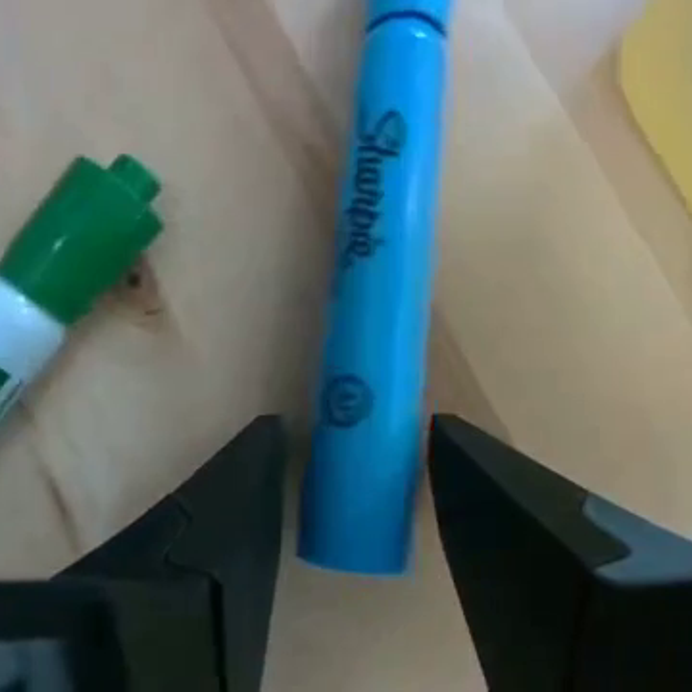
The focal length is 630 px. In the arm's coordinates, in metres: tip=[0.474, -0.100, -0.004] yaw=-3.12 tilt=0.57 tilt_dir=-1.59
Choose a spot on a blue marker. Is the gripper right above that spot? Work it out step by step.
Blue marker: pixel (368, 329)
Going straight down, the gripper lands at: (368, 447)
Gap right in the image: about -0.002 m
Gap up in the image: about 0.017 m
Image right, in the arm's axes = (cos(yaw), sin(yaw)) = (cos(-3.12), sin(-3.12)) = (-1.000, -0.022)
Image up, in the arm's axes = (-sin(yaw), cos(yaw)) = (0.022, -1.000)
Move = gap right * image right + gap up * image up = -0.002 * (-1.000, -0.022) + 0.017 * (0.022, -1.000) = (0.002, -0.017) m
Target = tip + move = (0.474, -0.100) + (0.002, -0.017) = (0.476, -0.117) m
Length of the move = sqrt(0.002^2 + (-0.017)^2) = 0.017 m
Lined up (within 0.02 m)? 0.017 < 0.02, so yes
